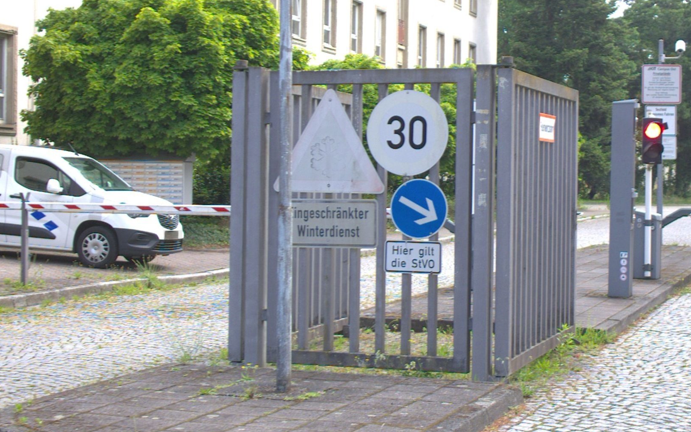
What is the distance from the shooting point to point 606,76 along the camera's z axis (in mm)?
68357

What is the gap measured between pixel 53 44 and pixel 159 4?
81.7 inches

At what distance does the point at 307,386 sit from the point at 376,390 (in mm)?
438

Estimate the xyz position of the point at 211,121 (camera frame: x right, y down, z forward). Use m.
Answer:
(-2.43, -1.70, 26.36)

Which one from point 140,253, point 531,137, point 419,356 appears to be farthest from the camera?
point 140,253

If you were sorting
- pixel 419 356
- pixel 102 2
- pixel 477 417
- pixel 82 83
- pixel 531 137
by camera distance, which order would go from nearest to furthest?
1. pixel 477 417
2. pixel 531 137
3. pixel 419 356
4. pixel 82 83
5. pixel 102 2

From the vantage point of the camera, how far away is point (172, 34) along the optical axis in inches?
1026

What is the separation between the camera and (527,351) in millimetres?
10366

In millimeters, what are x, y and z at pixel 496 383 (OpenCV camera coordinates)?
(1032, 1132, 9983)

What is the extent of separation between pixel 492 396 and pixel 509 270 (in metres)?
1.22

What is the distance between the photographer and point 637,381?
11.0m

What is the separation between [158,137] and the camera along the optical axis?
2660 centimetres

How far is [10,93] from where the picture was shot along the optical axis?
3035 centimetres

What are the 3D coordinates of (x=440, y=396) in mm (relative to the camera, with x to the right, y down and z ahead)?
(608, 1151, 9382)

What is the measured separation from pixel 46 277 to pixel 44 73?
845 centimetres

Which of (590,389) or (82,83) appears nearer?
(590,389)

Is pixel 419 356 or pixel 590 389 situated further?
pixel 419 356

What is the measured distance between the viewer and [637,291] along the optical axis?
641 inches

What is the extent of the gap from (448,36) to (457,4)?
2402mm

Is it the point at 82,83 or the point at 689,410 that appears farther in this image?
the point at 82,83

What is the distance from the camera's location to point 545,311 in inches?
432

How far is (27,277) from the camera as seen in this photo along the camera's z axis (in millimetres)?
19627

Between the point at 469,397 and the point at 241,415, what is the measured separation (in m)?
1.66
